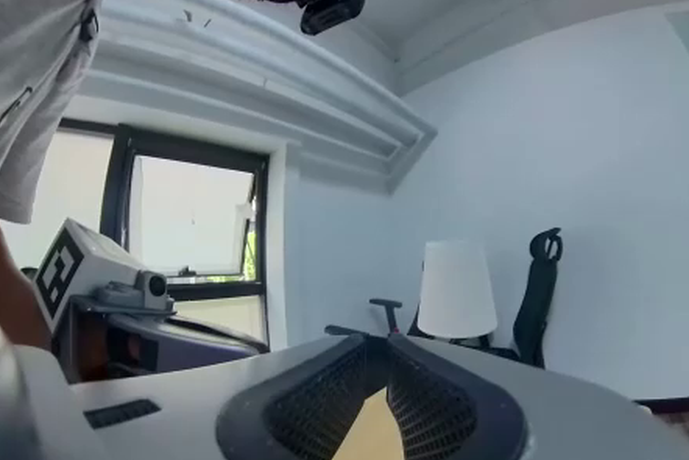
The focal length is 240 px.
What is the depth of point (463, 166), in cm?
158.2
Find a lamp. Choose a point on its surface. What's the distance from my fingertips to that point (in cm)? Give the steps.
Where the fingertips would meet: at (356, 332), depth ~ 10.7 cm
Lamp: at (457, 300), depth ~ 38.9 cm
Ahead = object depth - fingertip depth = 38.9 - 10.7 = 28.2 cm
Right of the fingertips ~ 15.7 cm
Down from the fingertips ~ 8.5 cm
Total distance = sqrt(ahead**2 + right**2 + down**2) = sqrt(28.2**2 + 15.7**2 + 8.5**2) = 33.4 cm
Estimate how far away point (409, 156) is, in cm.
193.3
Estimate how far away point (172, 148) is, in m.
1.112
